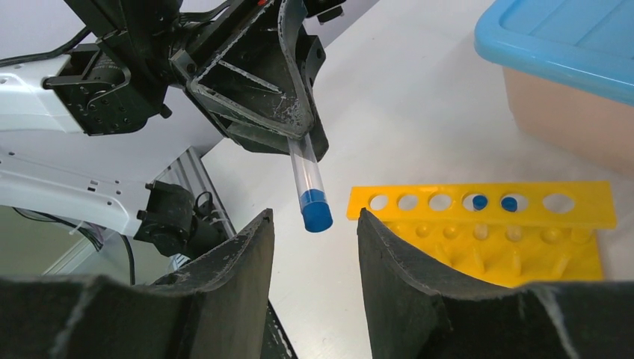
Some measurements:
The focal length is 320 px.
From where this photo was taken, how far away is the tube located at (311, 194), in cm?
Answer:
~14 centimetres.
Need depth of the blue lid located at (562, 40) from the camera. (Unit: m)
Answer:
~0.28 metres.
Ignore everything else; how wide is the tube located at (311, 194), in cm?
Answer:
~1 centimetre.
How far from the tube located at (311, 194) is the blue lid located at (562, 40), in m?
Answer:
~0.28 metres.
